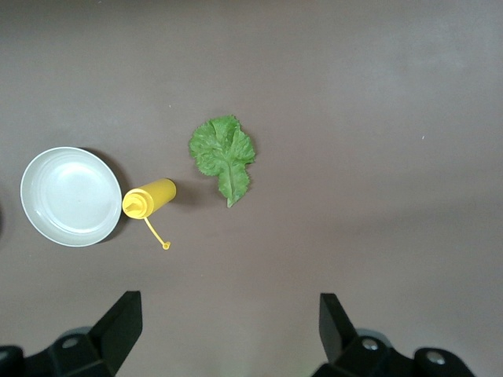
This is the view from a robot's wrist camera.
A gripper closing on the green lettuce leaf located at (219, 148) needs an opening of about 112 mm.
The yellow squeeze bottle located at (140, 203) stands 148 mm high.
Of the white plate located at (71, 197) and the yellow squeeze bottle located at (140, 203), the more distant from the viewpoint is the white plate.
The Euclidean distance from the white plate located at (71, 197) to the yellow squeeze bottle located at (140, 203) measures 254 mm.
